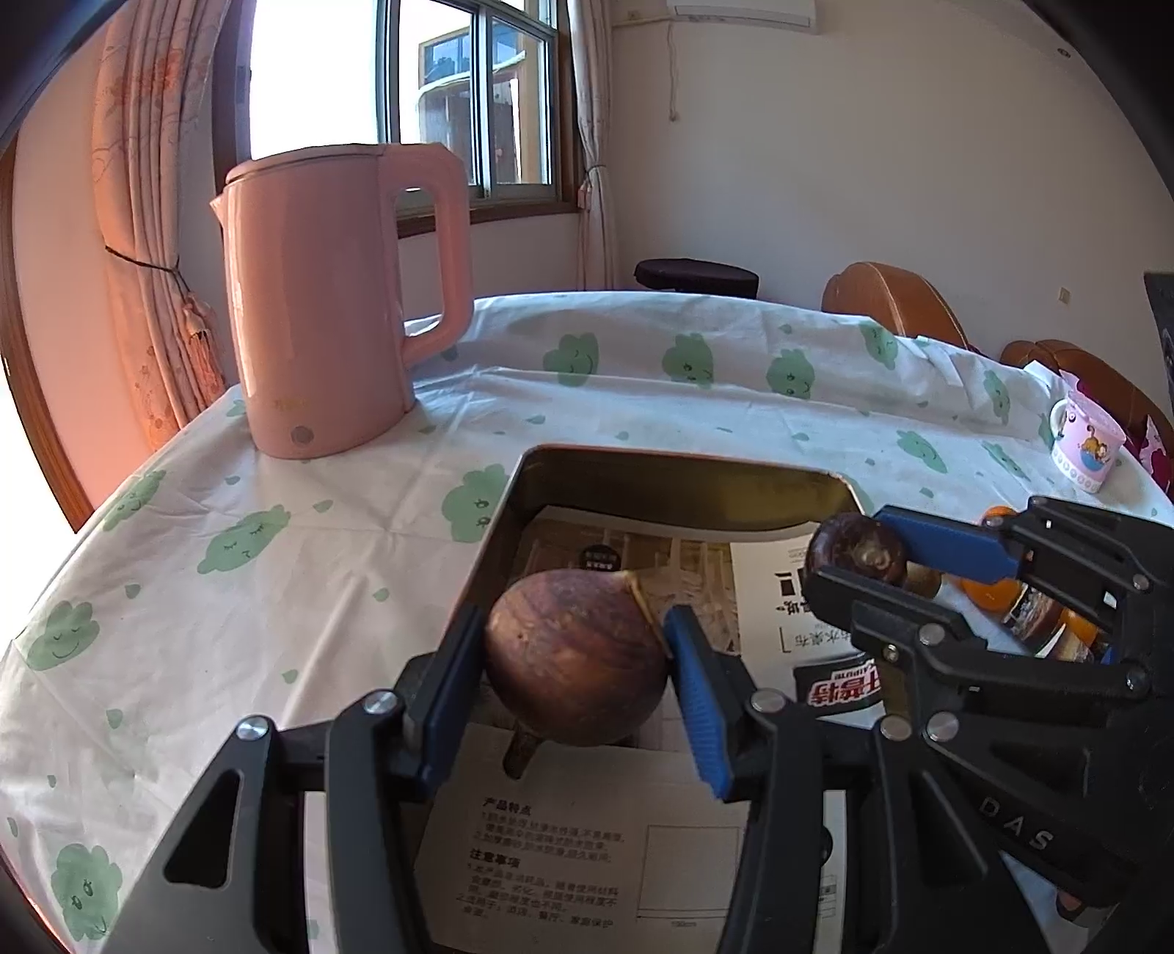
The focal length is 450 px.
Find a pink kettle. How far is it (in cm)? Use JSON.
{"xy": [307, 220], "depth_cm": 19.7}
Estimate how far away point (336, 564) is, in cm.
19.6
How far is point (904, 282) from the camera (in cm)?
102.1
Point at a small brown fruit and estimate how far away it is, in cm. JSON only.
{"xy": [577, 660], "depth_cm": 9.2}
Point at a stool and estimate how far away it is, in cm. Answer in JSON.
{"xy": [695, 276], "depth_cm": 172.7}
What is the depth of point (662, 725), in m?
0.138
